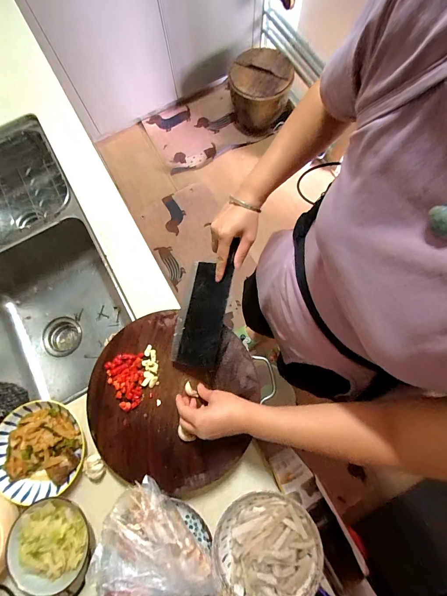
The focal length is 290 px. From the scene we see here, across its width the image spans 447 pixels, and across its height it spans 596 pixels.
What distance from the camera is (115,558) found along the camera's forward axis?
0.458 m

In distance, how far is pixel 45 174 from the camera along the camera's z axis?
0.868m

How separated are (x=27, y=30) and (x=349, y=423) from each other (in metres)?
1.412

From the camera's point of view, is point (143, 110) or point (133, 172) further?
point (143, 110)

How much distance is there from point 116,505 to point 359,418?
42.0cm

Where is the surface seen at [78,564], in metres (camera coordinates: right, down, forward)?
(-0.238, 0.437, 0.478)

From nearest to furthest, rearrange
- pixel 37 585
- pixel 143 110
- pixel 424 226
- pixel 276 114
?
pixel 424 226 < pixel 37 585 < pixel 276 114 < pixel 143 110

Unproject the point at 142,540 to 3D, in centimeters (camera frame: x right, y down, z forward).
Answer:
(-12.9, 38.7, 46.5)

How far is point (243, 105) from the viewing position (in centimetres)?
150.0

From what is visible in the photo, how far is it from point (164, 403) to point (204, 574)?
10.65 inches

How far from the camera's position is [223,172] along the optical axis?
157.0 centimetres

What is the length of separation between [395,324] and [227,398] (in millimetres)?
298

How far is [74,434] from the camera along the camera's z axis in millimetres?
554

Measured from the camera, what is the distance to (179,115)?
5.343 feet

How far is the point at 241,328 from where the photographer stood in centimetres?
134.5

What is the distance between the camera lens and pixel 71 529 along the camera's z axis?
1.623ft

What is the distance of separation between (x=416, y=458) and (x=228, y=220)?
1.334 ft

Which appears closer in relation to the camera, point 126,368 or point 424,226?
point 424,226

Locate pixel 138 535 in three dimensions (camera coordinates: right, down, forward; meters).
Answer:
(-0.138, 0.383, 0.470)

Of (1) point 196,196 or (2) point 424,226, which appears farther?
(1) point 196,196

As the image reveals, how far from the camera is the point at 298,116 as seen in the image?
0.458 m

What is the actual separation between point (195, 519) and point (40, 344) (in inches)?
24.53

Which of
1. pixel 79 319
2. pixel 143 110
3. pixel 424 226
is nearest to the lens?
pixel 424 226
